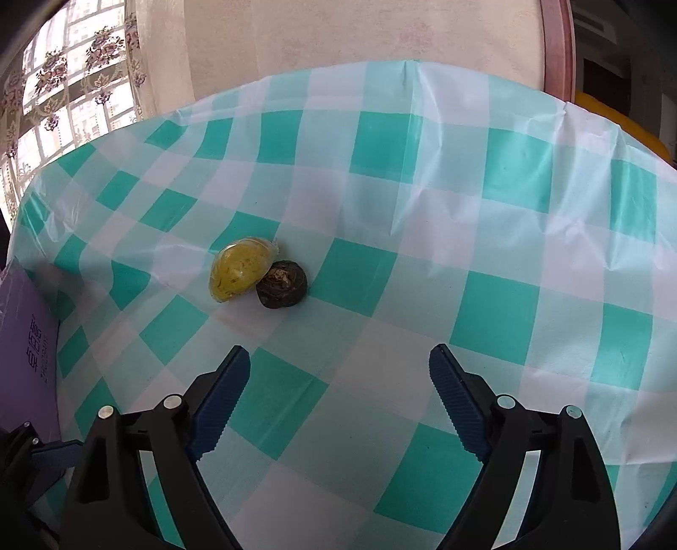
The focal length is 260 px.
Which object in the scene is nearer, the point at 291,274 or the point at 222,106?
the point at 291,274

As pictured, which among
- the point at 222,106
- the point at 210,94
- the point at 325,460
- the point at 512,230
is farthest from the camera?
the point at 210,94

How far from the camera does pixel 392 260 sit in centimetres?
20.3

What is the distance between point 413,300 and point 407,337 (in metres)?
0.029

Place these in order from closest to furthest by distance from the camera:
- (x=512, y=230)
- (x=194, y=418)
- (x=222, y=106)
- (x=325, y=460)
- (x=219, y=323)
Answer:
(x=194, y=418), (x=325, y=460), (x=512, y=230), (x=219, y=323), (x=222, y=106)

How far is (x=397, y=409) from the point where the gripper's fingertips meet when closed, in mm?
48

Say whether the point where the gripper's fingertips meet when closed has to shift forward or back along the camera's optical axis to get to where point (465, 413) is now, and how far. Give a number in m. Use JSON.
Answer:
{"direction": "back", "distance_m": 0.054}

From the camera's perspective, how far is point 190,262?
0.231 meters

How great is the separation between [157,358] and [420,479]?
20.2 centimetres

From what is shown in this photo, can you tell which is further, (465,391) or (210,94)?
(210,94)

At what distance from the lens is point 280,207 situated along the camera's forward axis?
0.797 feet

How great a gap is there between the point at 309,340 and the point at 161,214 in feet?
0.751

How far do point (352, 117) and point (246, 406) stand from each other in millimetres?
232

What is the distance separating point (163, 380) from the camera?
15.2 centimetres

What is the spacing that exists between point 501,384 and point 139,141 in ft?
1.685

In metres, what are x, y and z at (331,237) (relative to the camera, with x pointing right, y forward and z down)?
(-0.008, 0.226, -0.038)

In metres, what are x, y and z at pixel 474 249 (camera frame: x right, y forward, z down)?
(0.100, 0.176, -0.024)

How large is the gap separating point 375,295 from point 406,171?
0.100 m

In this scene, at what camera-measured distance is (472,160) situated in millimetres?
163

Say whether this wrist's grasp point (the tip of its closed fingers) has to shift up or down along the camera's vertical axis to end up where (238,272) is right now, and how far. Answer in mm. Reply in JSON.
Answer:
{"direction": "up", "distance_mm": 43}

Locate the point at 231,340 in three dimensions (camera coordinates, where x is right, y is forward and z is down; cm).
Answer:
(-8.0, 17.7, 4.4)

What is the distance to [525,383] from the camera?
0.127 metres

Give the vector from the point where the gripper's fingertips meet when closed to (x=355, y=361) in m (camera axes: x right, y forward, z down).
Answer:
(0.008, 0.030, 0.014)

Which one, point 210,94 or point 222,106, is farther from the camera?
point 210,94

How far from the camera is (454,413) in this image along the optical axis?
0.275 ft

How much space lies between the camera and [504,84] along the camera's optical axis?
0.125 metres

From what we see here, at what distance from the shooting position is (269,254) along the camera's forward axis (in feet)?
0.619
